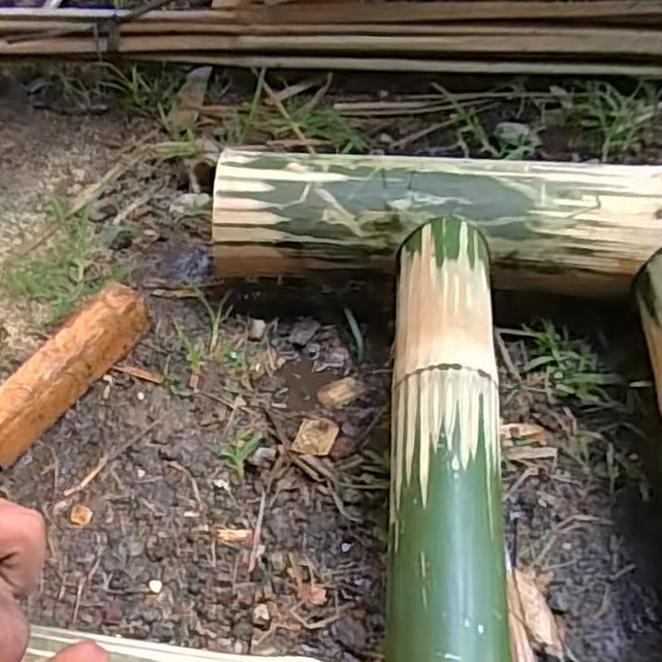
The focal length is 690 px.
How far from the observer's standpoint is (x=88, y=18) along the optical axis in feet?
2.69

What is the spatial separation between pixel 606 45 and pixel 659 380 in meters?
0.52

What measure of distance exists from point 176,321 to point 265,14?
419 mm

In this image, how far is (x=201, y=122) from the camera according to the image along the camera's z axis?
813 millimetres

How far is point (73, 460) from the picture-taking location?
528 mm

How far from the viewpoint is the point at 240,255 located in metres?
0.56

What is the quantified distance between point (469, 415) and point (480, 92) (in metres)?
0.55

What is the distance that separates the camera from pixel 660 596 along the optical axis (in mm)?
483

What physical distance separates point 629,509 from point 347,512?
199 millimetres

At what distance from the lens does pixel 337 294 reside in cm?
64.8

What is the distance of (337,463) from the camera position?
53.3 cm

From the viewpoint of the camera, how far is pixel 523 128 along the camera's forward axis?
0.83 m

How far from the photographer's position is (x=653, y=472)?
531 millimetres

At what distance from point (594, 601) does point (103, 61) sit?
0.77 m

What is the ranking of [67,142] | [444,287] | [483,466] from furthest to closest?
[67,142] > [444,287] > [483,466]

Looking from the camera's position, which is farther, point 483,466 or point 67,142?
point 67,142

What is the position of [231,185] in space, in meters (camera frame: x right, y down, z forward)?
(-0.083, -0.112, 0.549)

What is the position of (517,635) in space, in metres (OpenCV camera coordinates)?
(0.115, 0.197, 0.454)

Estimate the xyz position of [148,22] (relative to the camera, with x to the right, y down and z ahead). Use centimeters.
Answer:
(-22.4, -36.2, 82.5)

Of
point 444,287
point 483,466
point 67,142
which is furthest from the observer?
point 67,142

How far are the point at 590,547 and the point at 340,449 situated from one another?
0.610 feet
